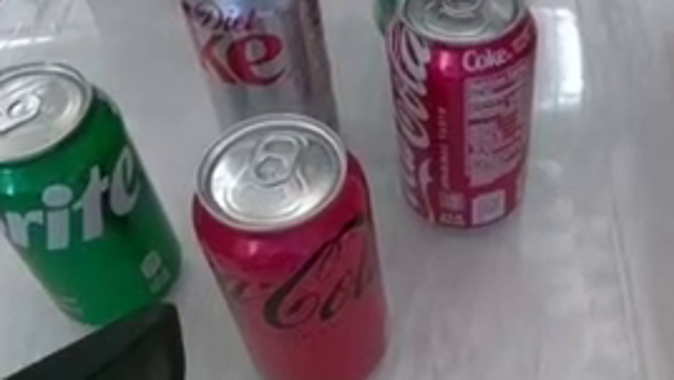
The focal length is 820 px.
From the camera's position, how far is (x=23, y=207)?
1.079 feet

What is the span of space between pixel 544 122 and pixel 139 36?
280mm

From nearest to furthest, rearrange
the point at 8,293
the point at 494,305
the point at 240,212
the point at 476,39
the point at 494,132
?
the point at 240,212 < the point at 476,39 < the point at 494,132 < the point at 494,305 < the point at 8,293

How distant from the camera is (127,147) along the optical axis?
352 mm

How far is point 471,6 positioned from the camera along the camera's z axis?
0.339 meters

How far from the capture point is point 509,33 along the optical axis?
13.01 inches

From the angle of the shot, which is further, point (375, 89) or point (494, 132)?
point (375, 89)

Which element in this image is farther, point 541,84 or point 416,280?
point 541,84

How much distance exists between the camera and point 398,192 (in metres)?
0.443

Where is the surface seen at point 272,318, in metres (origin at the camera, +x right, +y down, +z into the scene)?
(-0.024, 0.049, 0.312)

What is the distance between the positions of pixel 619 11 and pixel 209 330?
33.2 centimetres

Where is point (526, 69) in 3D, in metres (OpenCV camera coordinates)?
(0.082, -0.052, 0.345)

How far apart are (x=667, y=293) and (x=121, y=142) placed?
26.1 centimetres

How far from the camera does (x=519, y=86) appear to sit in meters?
0.348

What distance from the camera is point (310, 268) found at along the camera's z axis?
0.291 m

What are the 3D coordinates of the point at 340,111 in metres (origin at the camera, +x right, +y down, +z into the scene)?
(0.003, -0.047, 0.491)

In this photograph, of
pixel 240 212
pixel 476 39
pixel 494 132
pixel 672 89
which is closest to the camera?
pixel 240 212

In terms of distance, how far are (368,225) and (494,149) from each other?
9.5 centimetres

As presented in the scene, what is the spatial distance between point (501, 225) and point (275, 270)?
0.562 feet

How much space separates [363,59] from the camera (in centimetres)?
52.0

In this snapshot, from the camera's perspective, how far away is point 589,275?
393mm

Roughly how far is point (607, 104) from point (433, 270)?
0.154m

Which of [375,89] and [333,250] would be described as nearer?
[333,250]
